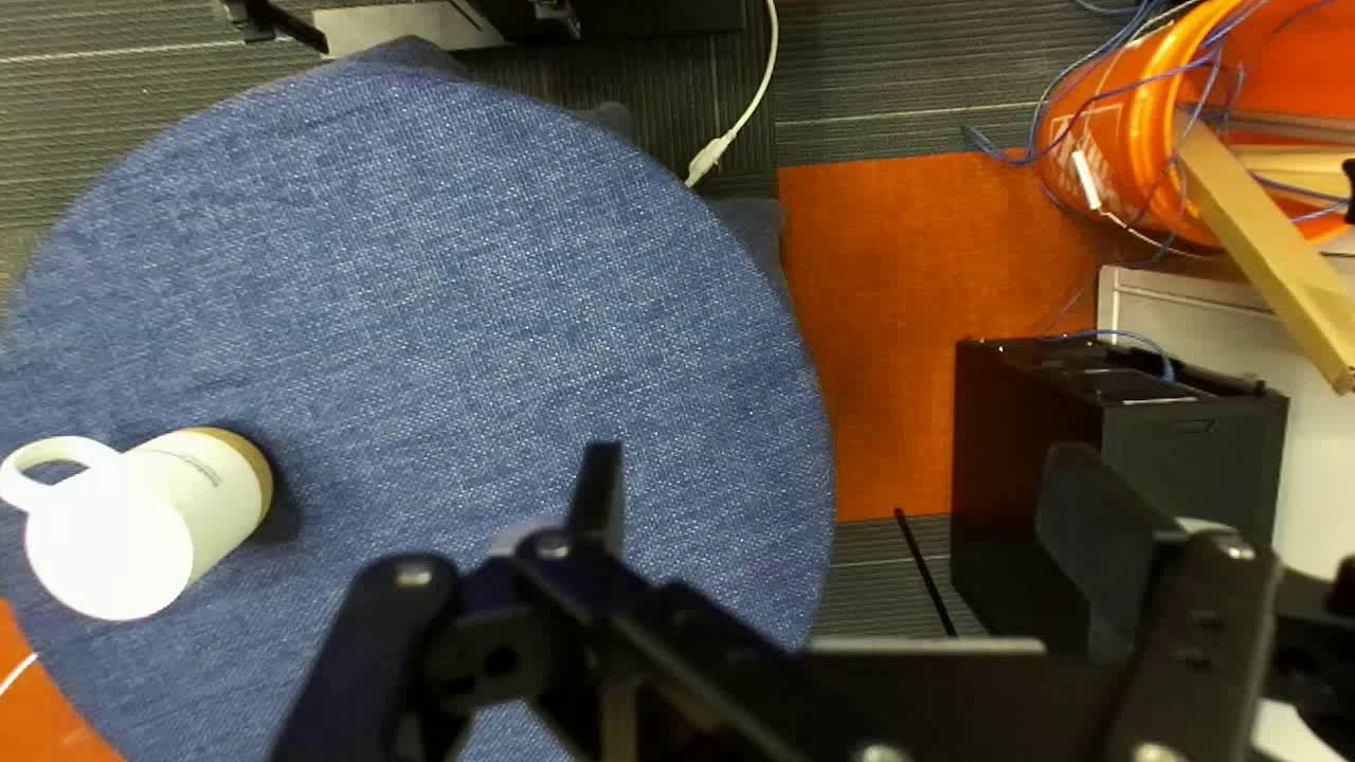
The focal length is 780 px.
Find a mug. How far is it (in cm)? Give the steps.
Location: (139, 522)
Opposite edges: (133, 447), (144, 616)
Size in the image = √((144 − 133)² + (616 − 447)²) = 169 px
Actual size ≈ 9.6 cm
Depth = focal length × actual size / size in the image = 780 × 9.6 / 169 = 44.3 cm
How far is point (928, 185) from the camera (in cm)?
135.1
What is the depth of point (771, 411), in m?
0.551
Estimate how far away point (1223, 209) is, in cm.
87.9
